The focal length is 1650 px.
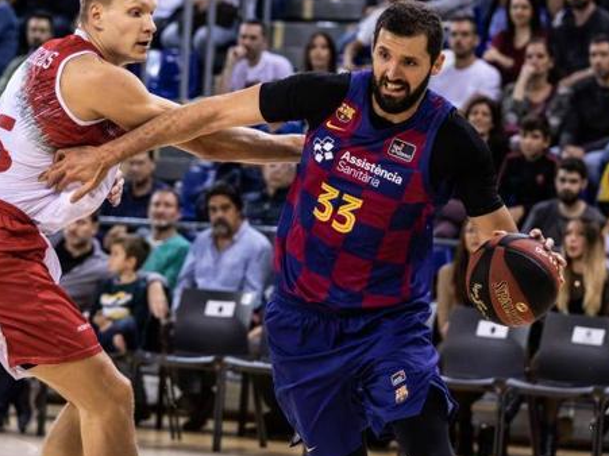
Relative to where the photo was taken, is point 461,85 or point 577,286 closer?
point 577,286

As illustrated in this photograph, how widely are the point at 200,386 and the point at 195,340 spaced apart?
1.77ft

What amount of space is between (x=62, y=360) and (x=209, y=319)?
5617mm

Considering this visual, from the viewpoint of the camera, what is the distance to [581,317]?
10.2 metres

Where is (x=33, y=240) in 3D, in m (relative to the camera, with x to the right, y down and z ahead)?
(-0.90, 0.04, 5.44)

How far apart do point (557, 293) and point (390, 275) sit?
20.8 inches

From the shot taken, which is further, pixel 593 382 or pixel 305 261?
pixel 593 382

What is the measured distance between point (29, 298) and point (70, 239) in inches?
241

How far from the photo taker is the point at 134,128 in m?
5.43

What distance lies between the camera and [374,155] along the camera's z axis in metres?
5.17

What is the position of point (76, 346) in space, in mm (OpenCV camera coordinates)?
(-739, 383, 5331)

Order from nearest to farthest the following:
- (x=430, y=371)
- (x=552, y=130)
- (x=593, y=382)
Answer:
(x=430, y=371)
(x=593, y=382)
(x=552, y=130)

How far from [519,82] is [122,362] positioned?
149 inches

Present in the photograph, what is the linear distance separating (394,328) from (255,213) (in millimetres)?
7004

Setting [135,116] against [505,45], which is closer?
[135,116]

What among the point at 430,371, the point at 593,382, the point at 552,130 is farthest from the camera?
the point at 552,130

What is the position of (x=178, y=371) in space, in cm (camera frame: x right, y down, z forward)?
(-86, 99, 1128)

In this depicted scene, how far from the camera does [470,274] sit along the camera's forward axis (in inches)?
209

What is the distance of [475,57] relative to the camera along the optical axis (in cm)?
1308

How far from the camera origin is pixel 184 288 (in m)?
11.3

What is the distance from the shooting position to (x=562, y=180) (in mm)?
10874

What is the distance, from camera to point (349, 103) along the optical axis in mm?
5241

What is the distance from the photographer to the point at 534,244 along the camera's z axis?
5221mm
